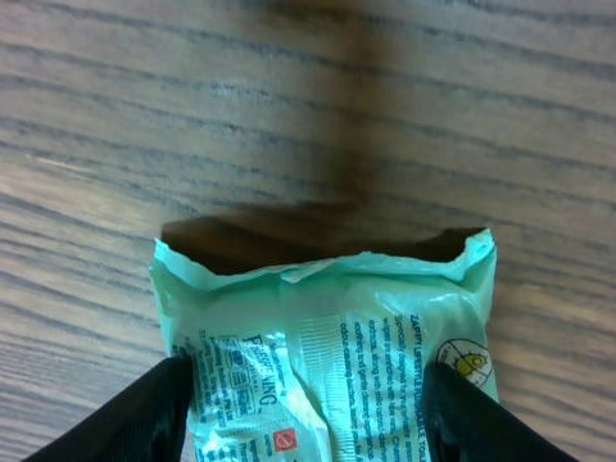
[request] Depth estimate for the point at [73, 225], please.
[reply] 3.9 inches
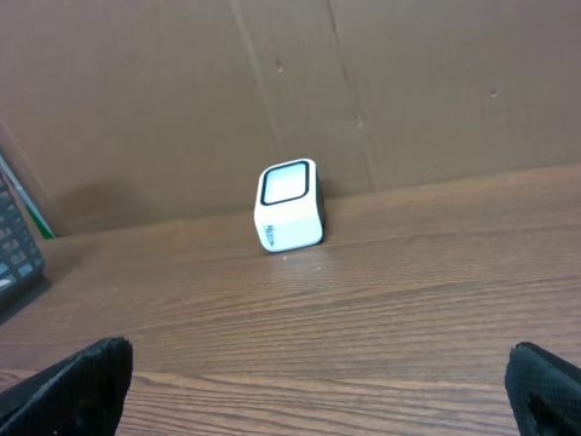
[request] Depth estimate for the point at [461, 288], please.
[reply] 14.5 inches
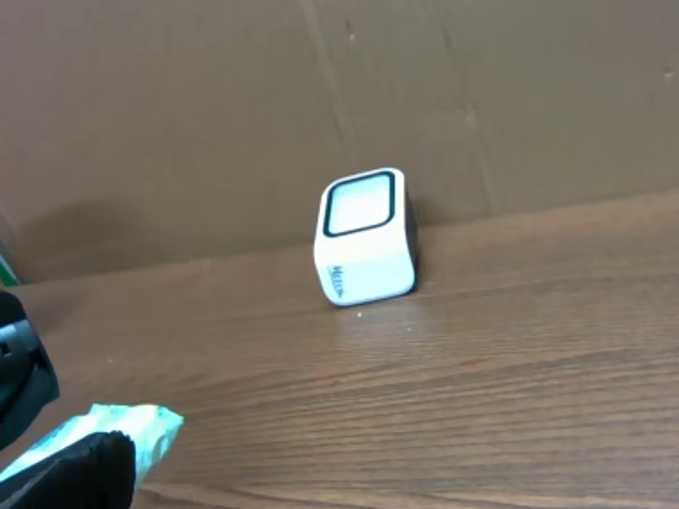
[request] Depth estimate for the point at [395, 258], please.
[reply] 20.4 inches
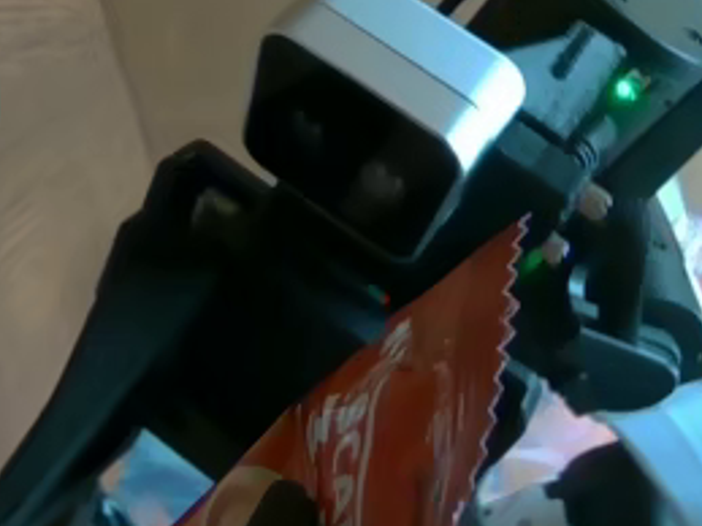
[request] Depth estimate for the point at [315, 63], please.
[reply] 5.7 inches
